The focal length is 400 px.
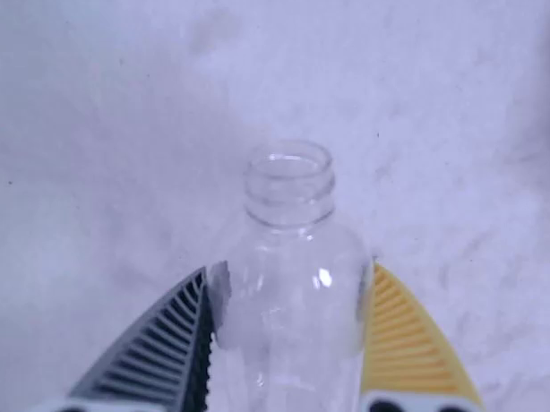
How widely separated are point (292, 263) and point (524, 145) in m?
0.105

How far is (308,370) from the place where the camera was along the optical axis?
0.143 metres

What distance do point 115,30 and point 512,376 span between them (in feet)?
0.702

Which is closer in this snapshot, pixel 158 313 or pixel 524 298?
pixel 158 313

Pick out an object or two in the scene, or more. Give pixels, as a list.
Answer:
- small clear bottle (293, 262)

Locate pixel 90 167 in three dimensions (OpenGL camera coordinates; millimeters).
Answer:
(-73, 15, -160)

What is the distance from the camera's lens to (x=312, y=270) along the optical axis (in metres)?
0.145

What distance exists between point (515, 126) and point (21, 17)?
0.645 ft

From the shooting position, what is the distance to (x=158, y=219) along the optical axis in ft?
0.533

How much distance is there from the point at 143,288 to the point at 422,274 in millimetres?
114

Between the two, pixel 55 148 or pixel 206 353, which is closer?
pixel 206 353

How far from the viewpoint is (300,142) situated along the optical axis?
16.1cm

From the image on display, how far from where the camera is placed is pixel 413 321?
0.329 feet

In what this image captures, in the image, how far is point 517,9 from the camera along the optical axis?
16.0cm

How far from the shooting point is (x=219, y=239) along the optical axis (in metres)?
0.164

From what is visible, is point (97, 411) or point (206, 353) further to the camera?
point (206, 353)

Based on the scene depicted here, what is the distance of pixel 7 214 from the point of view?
0.528 ft

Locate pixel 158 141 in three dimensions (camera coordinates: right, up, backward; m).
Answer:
(-0.046, 0.026, -0.159)
